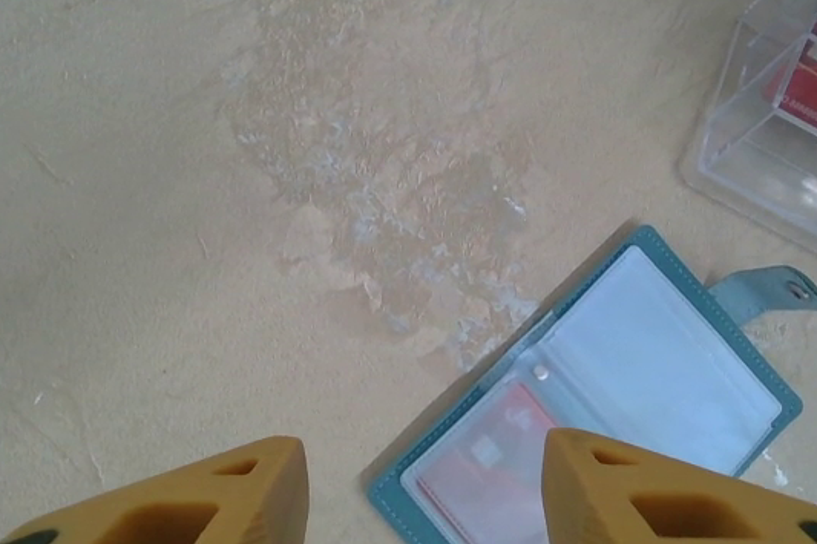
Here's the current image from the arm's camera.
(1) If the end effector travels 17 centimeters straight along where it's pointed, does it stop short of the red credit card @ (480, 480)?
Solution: no
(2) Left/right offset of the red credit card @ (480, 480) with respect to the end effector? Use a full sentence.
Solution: The TCP must translate sideways to align with the red credit card @ (480, 480), by 2.3 centimeters to the right.
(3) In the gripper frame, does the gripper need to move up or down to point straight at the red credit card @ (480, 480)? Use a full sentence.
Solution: For pointing at the red credit card @ (480, 480), the required vertical shift in the gripper's frame is down.
